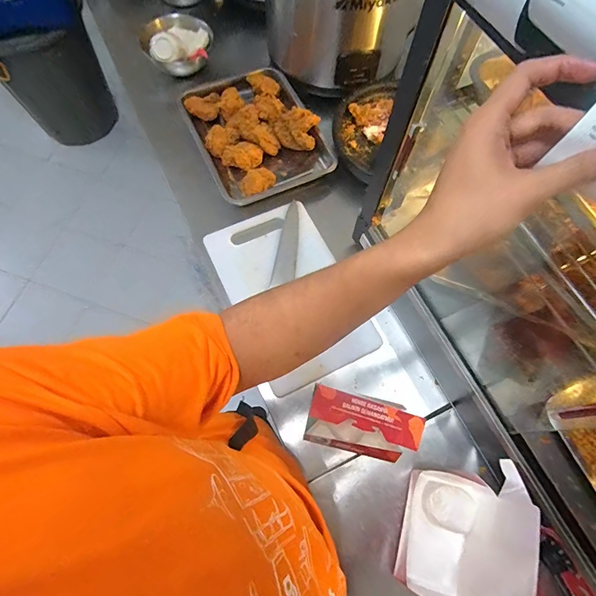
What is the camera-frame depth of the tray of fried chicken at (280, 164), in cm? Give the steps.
Edges: (231, 76), (284, 192)
Physical size parallel to the image plane ~ 32.0 cm
Apparent size = sqrt((284 - 231)**2 + (192 - 76)**2) = 128 px
Focal length ~ 380 px
Distance = focal length * physical size / apparent size = 380 * 32.0 / 128 = 95.0 cm
